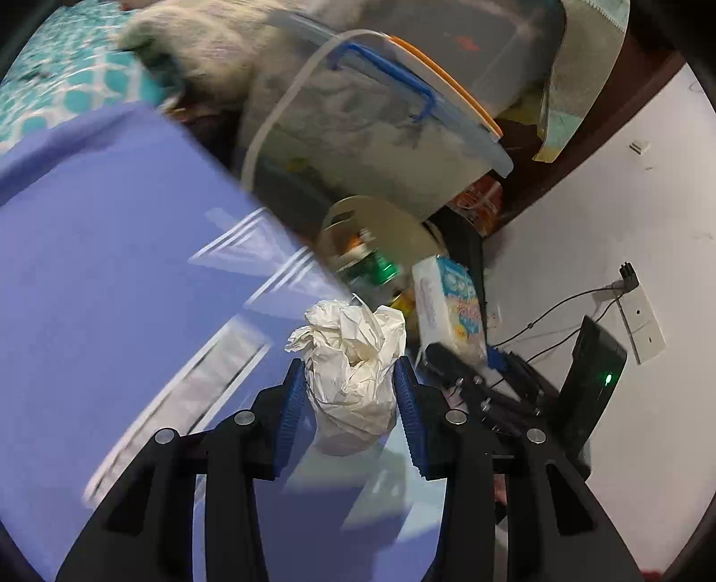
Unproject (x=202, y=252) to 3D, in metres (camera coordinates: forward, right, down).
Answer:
(0.201, -0.122, -0.039)

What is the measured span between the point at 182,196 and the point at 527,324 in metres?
0.95

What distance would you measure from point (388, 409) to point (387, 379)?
14 millimetres

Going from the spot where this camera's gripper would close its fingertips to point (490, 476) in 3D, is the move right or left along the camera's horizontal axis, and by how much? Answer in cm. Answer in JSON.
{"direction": "right", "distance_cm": 3.2}

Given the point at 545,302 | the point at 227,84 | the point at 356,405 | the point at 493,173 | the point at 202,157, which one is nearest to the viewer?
the point at 356,405

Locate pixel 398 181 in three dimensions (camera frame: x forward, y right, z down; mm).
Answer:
(412, 76, -193)

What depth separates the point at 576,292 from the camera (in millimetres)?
634

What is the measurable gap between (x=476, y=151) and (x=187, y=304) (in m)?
0.41

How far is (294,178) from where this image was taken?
460 millimetres

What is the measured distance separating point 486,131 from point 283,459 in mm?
450

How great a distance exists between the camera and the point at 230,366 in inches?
6.62

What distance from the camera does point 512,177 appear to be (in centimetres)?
92.5

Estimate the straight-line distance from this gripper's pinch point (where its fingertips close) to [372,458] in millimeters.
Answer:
100

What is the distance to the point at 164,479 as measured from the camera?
4.3 centimetres

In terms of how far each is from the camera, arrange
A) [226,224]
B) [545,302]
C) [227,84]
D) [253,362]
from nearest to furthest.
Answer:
1. [253,362]
2. [226,224]
3. [227,84]
4. [545,302]

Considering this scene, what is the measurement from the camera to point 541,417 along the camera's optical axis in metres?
0.15

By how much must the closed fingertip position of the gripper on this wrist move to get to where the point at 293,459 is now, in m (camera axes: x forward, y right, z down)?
(0.026, -0.037, 0.070)

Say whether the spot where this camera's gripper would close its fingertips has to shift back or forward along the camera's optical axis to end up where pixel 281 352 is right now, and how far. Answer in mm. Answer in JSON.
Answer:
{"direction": "forward", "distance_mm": 62}

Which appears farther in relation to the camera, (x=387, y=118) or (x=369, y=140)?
(x=369, y=140)

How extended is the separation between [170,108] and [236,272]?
418mm

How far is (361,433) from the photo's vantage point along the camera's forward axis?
0.12 meters

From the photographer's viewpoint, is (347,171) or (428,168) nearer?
(428,168)

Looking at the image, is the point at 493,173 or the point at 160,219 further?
the point at 493,173

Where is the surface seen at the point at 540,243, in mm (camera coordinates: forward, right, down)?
(857, 728, -216)

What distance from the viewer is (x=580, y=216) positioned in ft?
2.30

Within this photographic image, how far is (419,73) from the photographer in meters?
0.26

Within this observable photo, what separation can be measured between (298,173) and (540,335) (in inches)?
31.56
